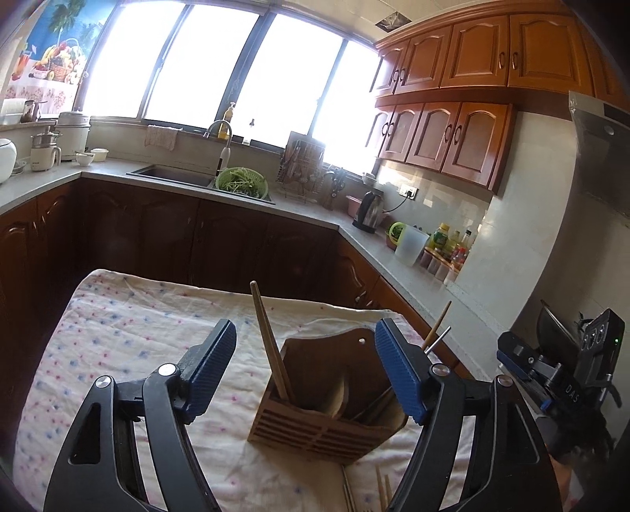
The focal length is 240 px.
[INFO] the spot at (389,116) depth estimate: 141.1 cm
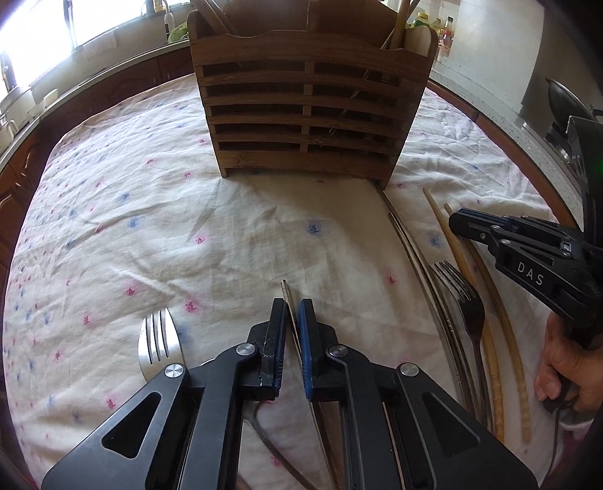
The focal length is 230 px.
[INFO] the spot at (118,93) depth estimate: 67.1 cm
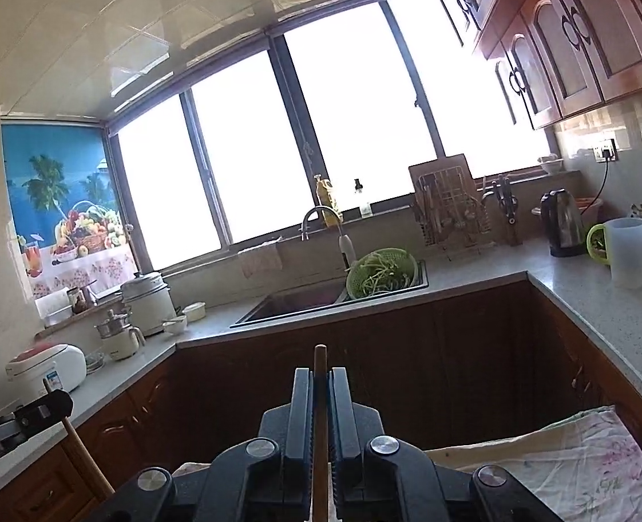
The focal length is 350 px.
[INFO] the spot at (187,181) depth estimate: 210.5 cm
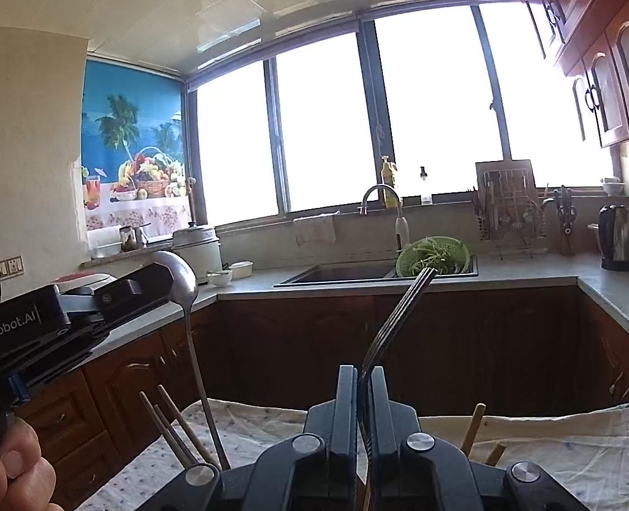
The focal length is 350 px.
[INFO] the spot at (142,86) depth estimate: 190.1 cm
